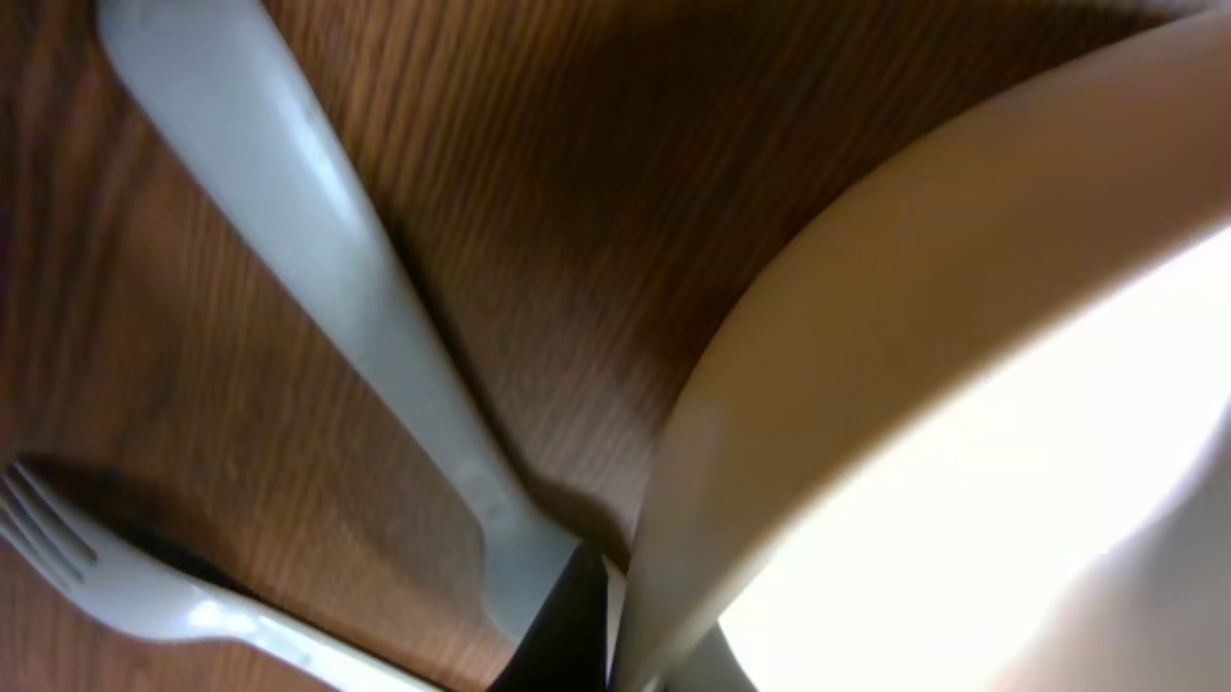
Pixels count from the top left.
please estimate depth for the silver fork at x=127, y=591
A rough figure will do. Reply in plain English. Its depth is about 13 cm.
